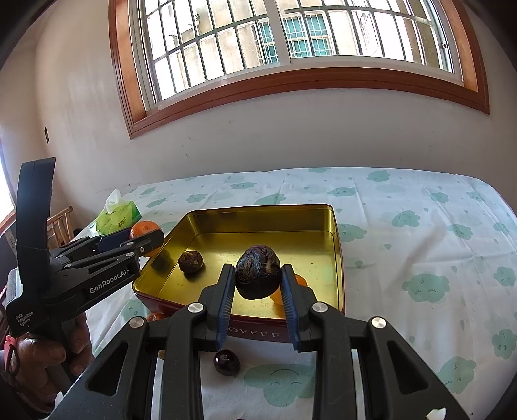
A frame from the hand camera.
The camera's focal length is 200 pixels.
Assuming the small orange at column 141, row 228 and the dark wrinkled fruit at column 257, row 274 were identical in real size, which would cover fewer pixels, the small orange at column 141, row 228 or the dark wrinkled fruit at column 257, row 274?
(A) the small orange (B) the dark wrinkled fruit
(A) the small orange
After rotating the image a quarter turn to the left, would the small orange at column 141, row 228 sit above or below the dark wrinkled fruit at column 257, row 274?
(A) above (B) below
(B) below
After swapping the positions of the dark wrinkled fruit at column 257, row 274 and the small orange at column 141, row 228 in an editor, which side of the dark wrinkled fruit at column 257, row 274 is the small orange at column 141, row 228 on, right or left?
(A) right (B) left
(A) right
